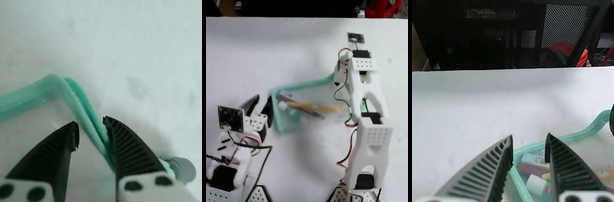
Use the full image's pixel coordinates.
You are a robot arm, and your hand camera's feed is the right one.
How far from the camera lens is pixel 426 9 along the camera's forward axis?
0.57 metres

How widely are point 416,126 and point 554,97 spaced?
26.0 centimetres

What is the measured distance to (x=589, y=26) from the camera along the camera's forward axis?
0.59 meters

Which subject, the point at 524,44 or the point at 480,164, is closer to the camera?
the point at 480,164

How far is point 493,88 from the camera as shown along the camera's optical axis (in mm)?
416

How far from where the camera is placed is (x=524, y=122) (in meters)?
0.34

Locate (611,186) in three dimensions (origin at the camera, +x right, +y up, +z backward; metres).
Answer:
(0.133, -0.116, -0.249)

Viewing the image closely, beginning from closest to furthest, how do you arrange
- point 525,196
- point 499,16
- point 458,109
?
point 525,196 < point 458,109 < point 499,16

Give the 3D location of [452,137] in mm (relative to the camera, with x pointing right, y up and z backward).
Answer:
(-98, -58, -317)

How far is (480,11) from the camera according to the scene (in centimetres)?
56.6

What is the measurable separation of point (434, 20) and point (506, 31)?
0.717 feet

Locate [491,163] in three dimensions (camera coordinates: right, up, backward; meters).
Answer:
(-0.011, -0.032, -0.099)

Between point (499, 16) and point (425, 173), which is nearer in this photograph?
point (425, 173)

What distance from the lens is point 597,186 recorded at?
84mm

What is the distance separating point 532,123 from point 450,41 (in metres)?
0.46

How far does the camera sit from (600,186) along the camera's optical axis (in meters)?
0.08

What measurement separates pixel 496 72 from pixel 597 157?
29.1 centimetres

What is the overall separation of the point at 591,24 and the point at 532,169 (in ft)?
1.65

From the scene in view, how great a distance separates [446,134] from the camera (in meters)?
0.32

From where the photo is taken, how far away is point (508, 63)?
0.72m

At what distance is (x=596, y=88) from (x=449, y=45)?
497mm

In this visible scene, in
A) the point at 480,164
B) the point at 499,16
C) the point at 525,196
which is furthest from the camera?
the point at 499,16
